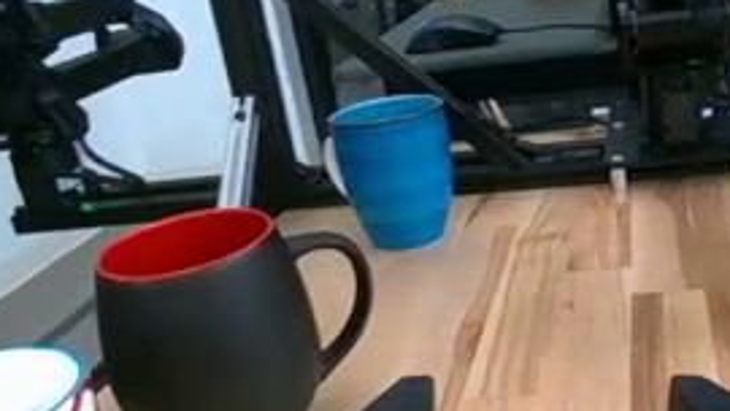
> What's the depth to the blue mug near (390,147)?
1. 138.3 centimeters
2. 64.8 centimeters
2.
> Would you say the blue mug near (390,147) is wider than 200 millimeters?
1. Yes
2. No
2.
